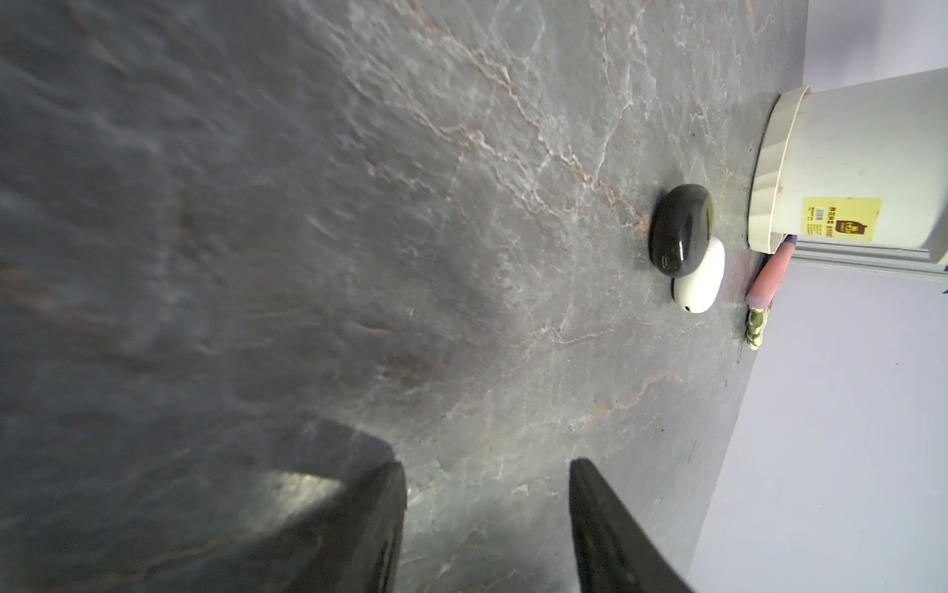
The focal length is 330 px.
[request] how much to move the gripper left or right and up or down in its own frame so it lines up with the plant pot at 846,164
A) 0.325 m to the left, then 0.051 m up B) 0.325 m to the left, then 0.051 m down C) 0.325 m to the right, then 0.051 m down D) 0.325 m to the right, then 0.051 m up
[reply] D
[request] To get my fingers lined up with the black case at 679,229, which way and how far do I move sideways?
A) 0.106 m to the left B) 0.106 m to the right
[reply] B
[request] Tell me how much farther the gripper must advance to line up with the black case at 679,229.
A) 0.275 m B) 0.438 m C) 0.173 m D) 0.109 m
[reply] D
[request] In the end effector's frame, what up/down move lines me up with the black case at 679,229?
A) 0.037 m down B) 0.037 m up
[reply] B
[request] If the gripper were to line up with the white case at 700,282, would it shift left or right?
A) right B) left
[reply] A
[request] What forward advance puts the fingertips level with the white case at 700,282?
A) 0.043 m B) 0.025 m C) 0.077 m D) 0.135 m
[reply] D
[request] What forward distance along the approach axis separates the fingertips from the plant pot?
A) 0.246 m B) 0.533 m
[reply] A
